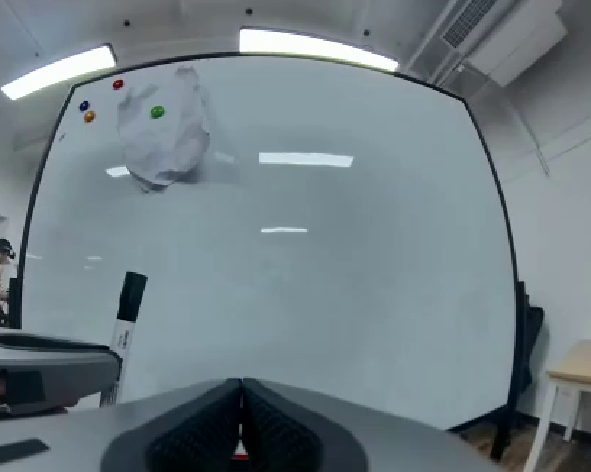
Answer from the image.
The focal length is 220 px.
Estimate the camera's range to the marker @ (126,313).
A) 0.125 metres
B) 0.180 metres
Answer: A) 0.125 metres
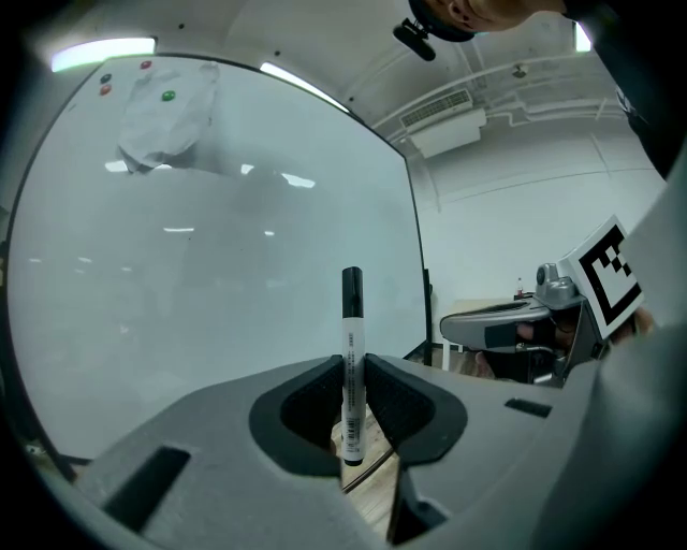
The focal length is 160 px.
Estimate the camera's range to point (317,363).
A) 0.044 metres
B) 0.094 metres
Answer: B) 0.094 metres
